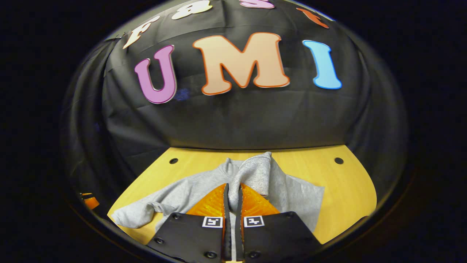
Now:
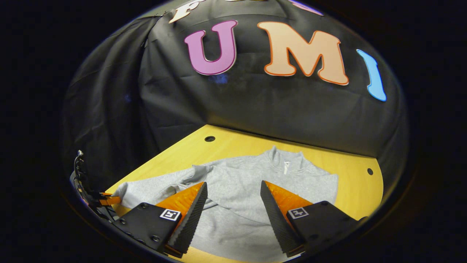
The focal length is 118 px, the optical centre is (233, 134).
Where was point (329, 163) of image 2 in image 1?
[286, 161]
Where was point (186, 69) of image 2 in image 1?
[140, 99]
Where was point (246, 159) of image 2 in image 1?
[204, 174]
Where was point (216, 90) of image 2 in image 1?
[168, 116]
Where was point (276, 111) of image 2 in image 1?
[222, 126]
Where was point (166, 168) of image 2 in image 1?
[143, 192]
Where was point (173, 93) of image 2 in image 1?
[134, 123]
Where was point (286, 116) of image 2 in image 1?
[233, 128]
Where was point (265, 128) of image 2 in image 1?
[218, 143]
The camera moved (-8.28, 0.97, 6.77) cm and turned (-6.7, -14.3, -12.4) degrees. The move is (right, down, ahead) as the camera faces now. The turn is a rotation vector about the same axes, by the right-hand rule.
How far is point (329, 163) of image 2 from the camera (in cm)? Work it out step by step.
In image 1: (286, 161)
Lens distortion: too large to triangulate
Estimated depth ≈ 35.9 cm
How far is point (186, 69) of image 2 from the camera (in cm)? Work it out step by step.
In image 1: (140, 99)
Lens distortion: too large to triangulate
Estimated depth ≈ 50.8 cm
